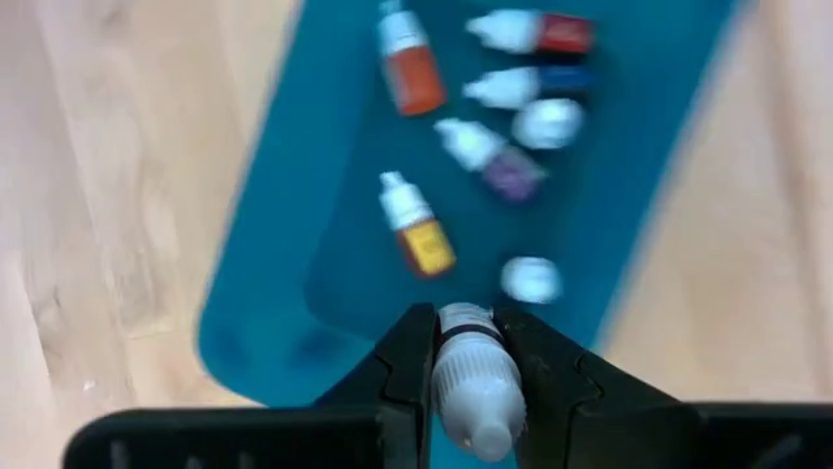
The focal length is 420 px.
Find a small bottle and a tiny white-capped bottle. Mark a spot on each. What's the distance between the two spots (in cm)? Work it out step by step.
Small bottle: pixel (411, 220), depth ~ 18.7 cm
Tiny white-capped bottle: pixel (548, 123), depth ~ 17.5 cm
Gap in the image plane ~ 7.0 cm
Depth gap = 18.7 - 17.5 = 1.2 cm
Straight-line distance = sqrt(gap in the image plane**2 + depth gap**2) = sqrt(7.0**2 + 1.2**2) = 7.1 cm
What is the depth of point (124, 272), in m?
0.219
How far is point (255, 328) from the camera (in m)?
0.208
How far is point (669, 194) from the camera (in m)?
0.183
